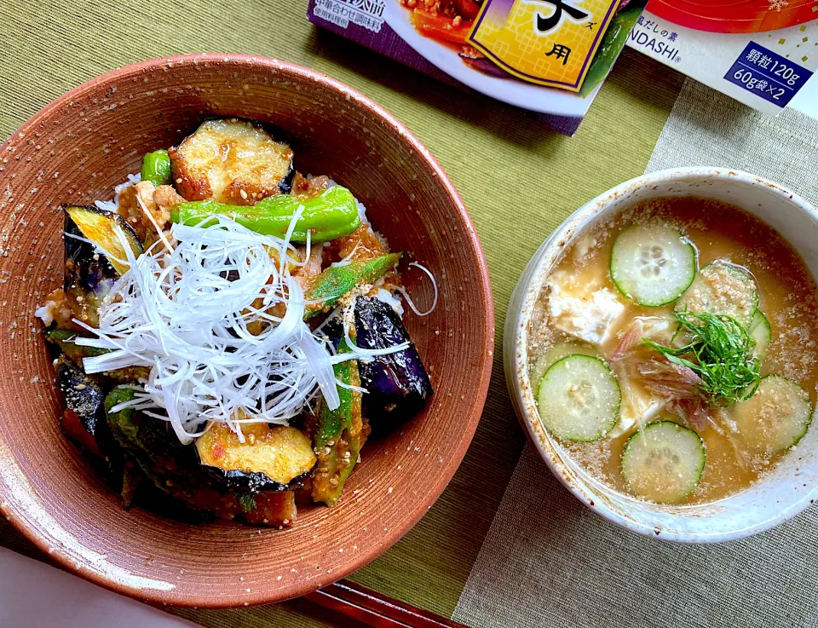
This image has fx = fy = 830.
**Question:** How broad is the sliced cucumber at (x=578, y=399) in mm?
**Answer:** approximately 33 mm

**Question:** What is the length of the eggplant piece with purple skin at (x=389, y=370) at its widest or tallest, whichever is longer in mm?
**Answer:** approximately 46 mm

**Question:** What's the minimum gripper opening that fits around the shredded negi garnish at (x=216, y=332) in mm?
**Answer:** approximately 109 mm

**Question:** How wide does the green shishito pepper at (x=279, y=215) measure in mm?
**Answer:** approximately 15 mm

**Question:** How long does the shredded green shiso leaf measure from end to end in mm?
**Answer:** approximately 44 mm

